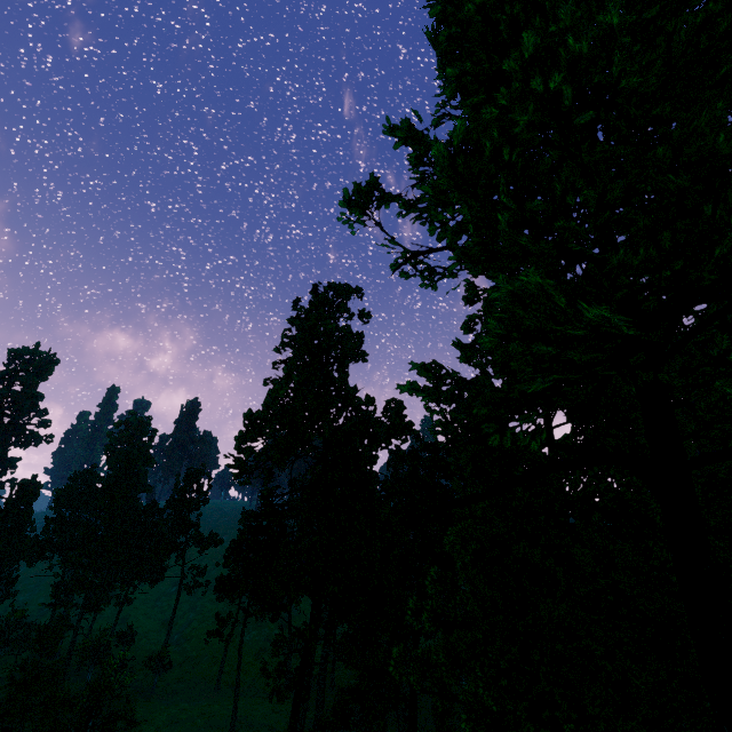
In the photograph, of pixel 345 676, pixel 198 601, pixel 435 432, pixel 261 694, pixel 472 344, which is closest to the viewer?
pixel 435 432

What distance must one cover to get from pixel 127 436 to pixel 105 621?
35.6m

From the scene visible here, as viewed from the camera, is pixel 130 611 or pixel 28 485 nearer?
pixel 28 485

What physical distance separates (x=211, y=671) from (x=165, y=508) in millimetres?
26241

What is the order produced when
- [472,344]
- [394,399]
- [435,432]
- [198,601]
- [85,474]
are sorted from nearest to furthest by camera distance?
[435,432] → [472,344] → [394,399] → [85,474] → [198,601]

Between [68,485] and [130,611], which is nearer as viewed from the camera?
[68,485]

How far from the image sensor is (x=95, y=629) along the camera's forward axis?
6894 centimetres

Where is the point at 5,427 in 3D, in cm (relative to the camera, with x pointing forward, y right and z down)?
(7662, -7555, 1281)

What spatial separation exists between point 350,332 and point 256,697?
52.8m

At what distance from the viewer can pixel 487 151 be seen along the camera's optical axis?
548 cm

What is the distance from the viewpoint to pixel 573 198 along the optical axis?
535cm

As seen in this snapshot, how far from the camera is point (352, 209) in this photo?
36.7 ft

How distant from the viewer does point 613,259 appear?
23.7 feet

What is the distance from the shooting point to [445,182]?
5609 millimetres

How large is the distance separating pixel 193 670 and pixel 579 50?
79.4m

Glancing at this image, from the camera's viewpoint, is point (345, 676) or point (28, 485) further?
point (28, 485)

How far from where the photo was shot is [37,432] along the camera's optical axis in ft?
260

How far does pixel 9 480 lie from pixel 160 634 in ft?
143

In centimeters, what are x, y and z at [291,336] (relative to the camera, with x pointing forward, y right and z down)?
(4750, -972, -379)

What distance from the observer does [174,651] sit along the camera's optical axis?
6241 cm

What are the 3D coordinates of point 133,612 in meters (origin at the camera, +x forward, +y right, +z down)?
(73.94, -47.02, 49.79)

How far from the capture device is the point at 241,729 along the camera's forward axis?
42000 mm

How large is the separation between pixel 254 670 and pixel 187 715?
15.5 meters
